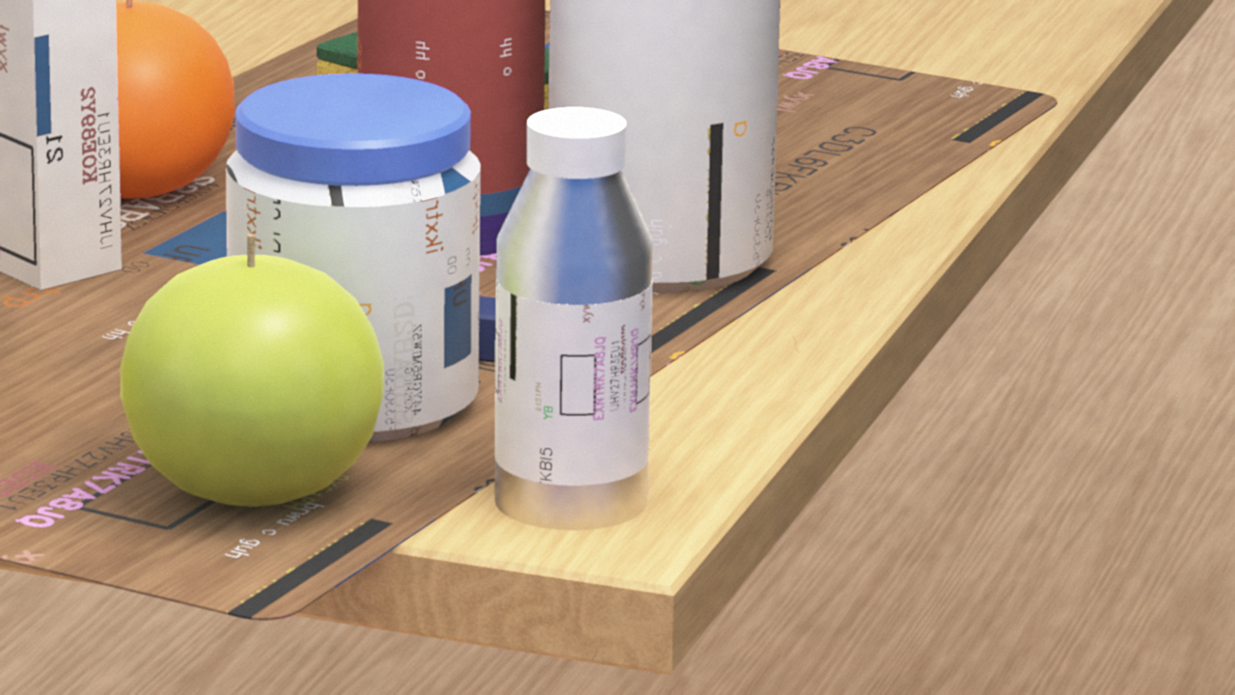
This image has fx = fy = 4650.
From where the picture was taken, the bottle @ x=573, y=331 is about 1.41 m away.
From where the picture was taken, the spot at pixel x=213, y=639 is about 3.12 m away.
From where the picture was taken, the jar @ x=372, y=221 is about 1.47 m away.
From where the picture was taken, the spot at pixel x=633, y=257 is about 1.41 m away.
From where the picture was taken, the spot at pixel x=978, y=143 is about 1.80 m away.
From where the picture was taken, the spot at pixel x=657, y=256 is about 1.63 m away.
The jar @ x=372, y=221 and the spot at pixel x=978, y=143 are 0.40 m apart.
